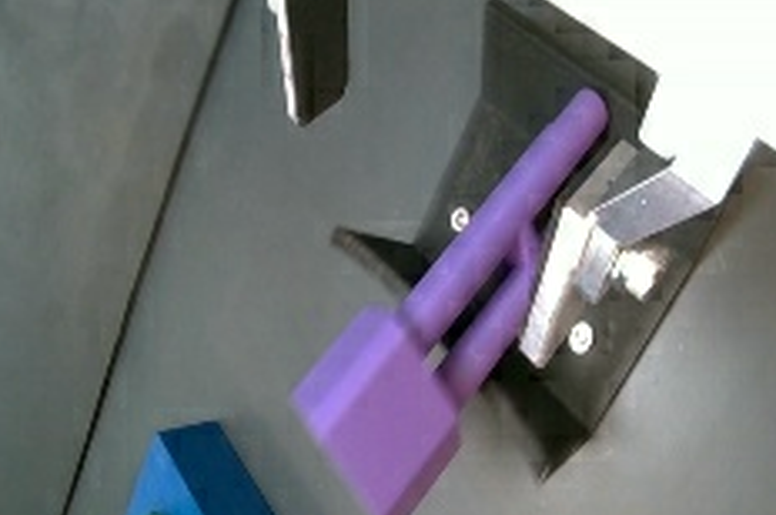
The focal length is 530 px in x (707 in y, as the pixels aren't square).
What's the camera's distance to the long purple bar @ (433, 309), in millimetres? About 188 millimetres from the camera.
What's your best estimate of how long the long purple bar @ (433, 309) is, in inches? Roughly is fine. Best guess, 4 inches.
